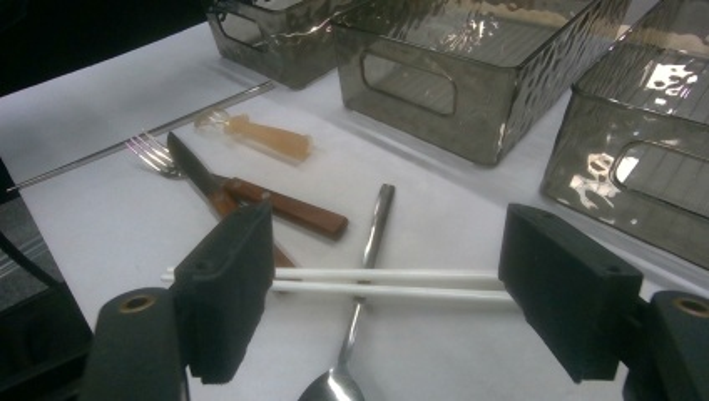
From the camera's viewpoint, the farther of the surface at <107, 136> and the surface at <380, 236> is the surface at <107, 136>.
Of the surface at <407, 308> and the surface at <592, 288>, the more remote from the camera is the surface at <407, 308>.
Comparing how far the surface at <393, 360> and the surface at <519, 27> are from the camera, the farther is the surface at <519, 27>.
The camera sees the surface at <515, 55> at a depth of 367 millimetres.
distance from the surface at <592, 288> to the surface at <519, 27> is roughly 432 millimetres
The actual distance between the surface at <380, 236> and the surface at <393, 360> is close to 74 millimetres.
